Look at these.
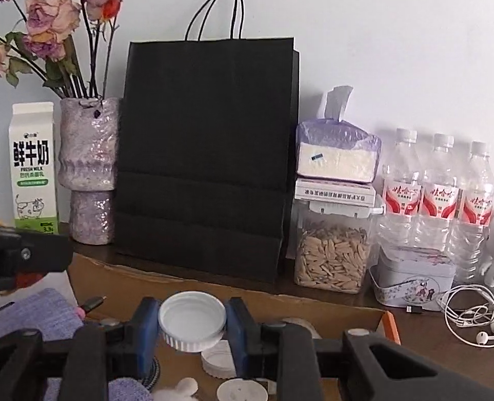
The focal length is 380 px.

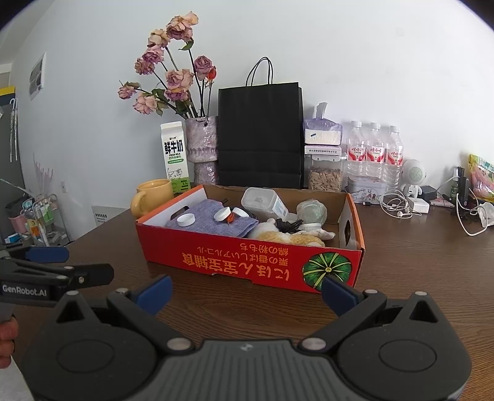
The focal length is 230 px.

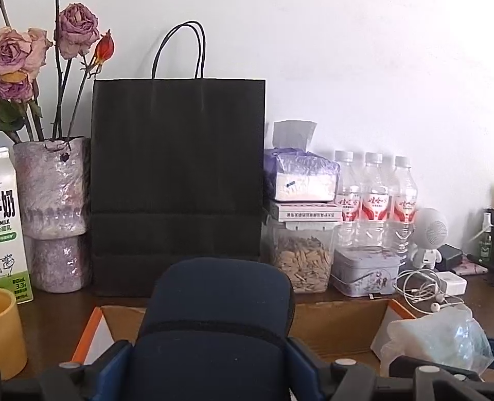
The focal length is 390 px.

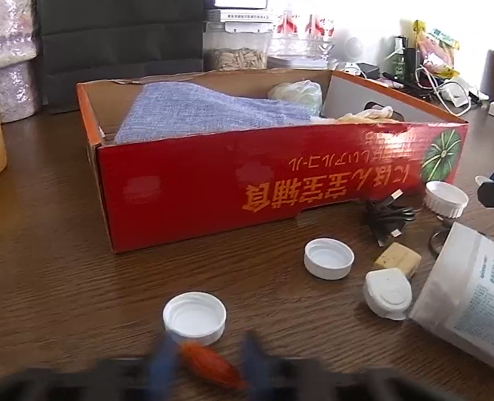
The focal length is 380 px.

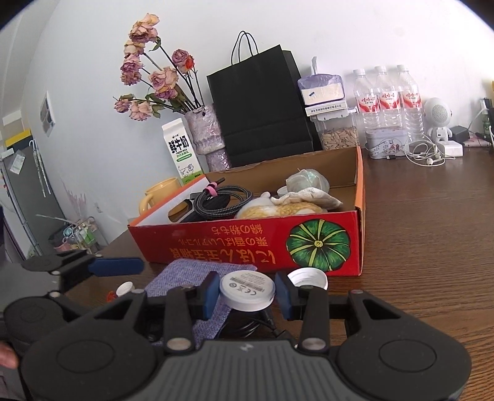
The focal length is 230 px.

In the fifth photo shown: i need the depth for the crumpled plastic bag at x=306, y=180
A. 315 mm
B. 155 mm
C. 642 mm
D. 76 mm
A

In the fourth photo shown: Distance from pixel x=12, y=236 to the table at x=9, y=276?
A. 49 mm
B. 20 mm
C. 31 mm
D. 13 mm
A

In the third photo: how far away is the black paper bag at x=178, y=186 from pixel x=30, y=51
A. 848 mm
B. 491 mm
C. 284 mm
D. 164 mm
C

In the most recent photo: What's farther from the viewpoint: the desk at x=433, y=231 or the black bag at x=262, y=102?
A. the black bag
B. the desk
A

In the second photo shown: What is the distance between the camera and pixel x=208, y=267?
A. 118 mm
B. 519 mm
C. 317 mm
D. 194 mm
C

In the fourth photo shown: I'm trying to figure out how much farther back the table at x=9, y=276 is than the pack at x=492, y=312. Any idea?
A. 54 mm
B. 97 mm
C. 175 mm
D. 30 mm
A

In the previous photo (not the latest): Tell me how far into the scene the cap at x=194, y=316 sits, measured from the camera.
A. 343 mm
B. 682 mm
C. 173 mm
C

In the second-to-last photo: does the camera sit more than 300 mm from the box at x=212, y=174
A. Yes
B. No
B

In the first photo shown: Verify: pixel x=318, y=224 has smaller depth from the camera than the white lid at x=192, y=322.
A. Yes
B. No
B

